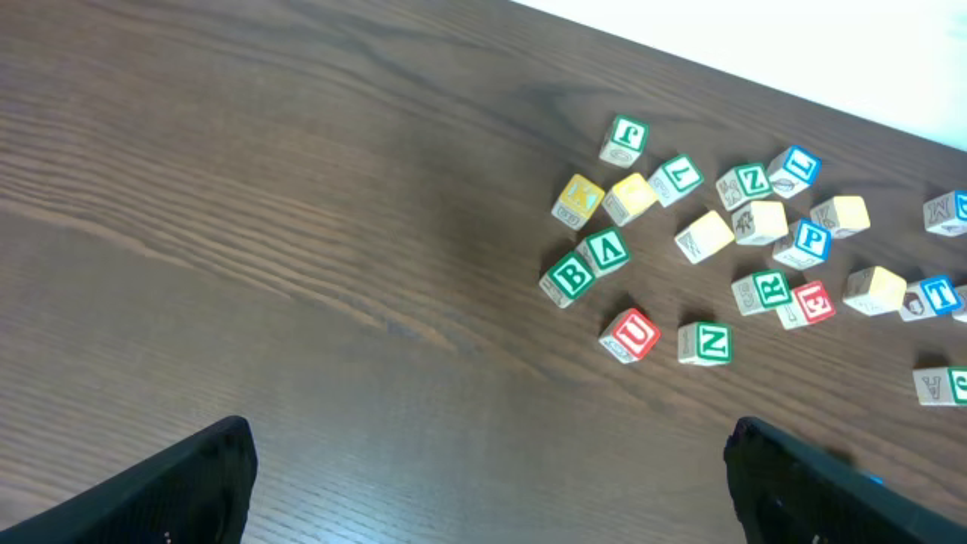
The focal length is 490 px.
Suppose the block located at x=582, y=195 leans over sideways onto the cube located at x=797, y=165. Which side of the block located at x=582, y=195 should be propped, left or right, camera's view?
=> Right.
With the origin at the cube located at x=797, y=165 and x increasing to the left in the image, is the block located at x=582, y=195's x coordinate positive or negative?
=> Positive.
